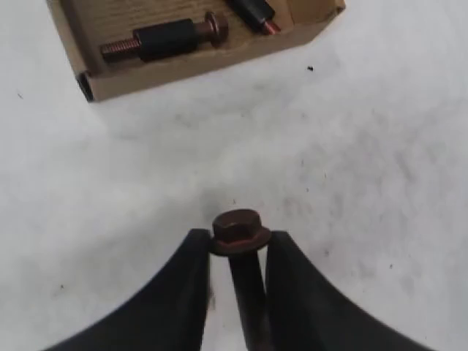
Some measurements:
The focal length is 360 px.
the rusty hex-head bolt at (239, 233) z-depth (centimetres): 11
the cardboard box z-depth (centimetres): 21
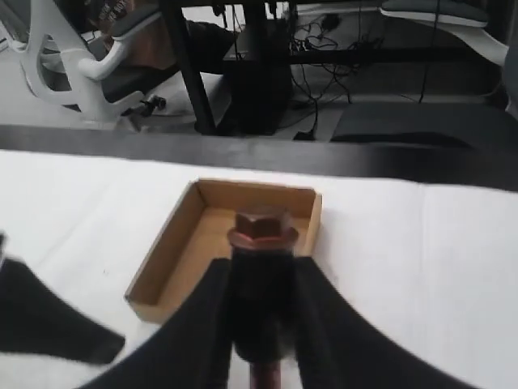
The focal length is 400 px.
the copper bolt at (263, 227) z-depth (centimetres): 10
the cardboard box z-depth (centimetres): 45
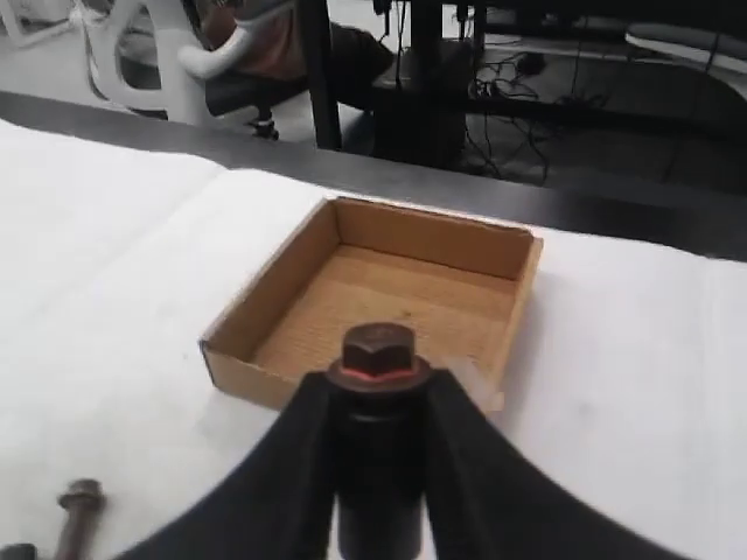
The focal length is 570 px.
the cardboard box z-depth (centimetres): 40
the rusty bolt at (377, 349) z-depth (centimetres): 10
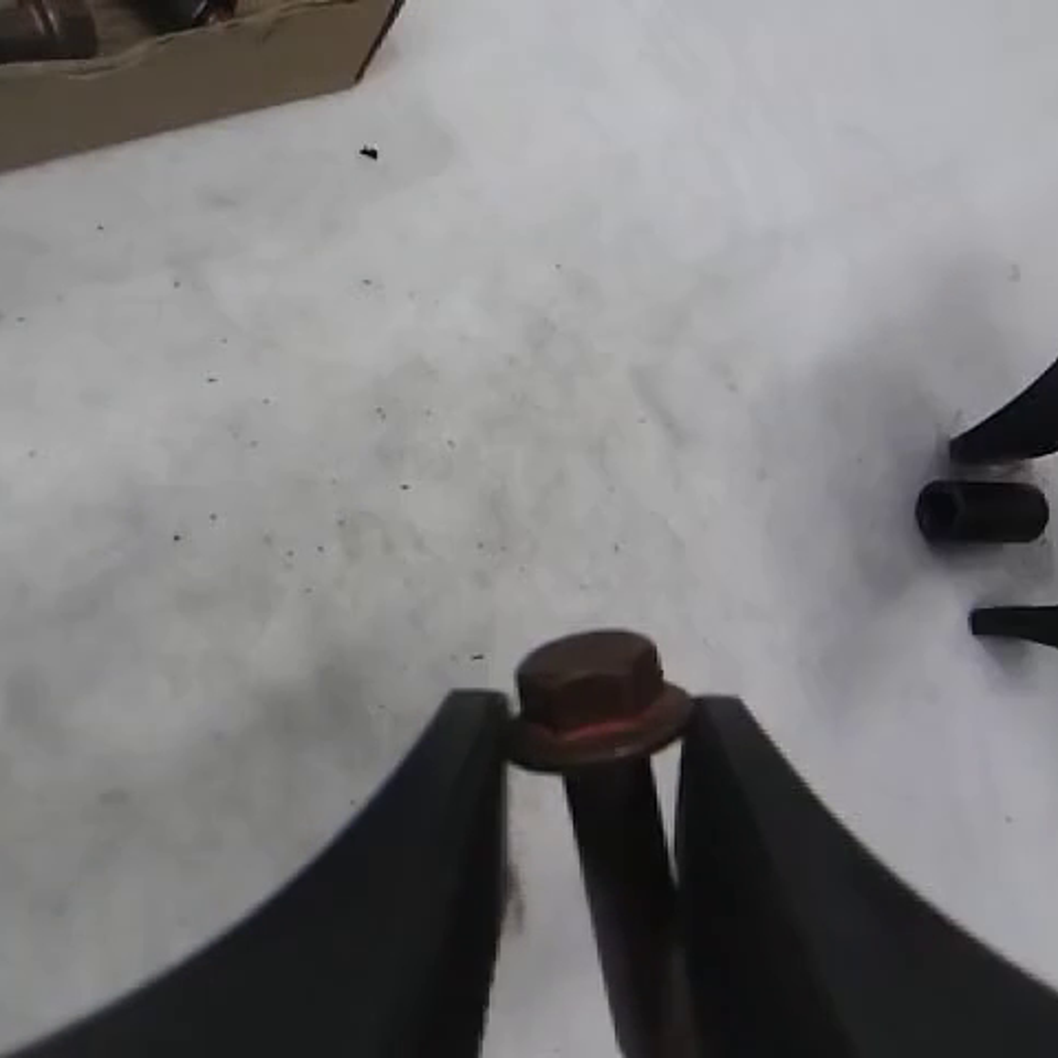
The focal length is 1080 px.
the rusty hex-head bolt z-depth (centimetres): 11
